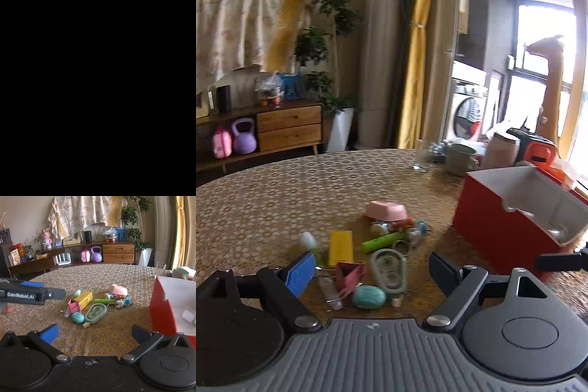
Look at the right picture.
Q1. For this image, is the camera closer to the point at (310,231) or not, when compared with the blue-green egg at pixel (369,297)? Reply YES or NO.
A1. NO.

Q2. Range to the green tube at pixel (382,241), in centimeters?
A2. 33.8 cm.

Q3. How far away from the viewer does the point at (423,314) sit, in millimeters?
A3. 251 mm.

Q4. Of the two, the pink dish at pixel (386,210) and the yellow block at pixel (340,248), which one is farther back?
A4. The pink dish.

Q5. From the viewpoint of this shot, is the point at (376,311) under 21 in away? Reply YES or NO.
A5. YES.

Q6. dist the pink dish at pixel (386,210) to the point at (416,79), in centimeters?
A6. 157.2 cm.

